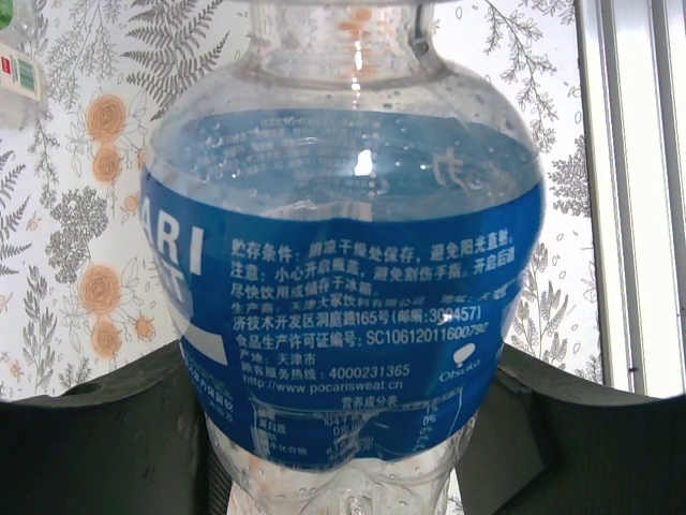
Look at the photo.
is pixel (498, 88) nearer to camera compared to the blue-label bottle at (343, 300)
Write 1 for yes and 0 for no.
0

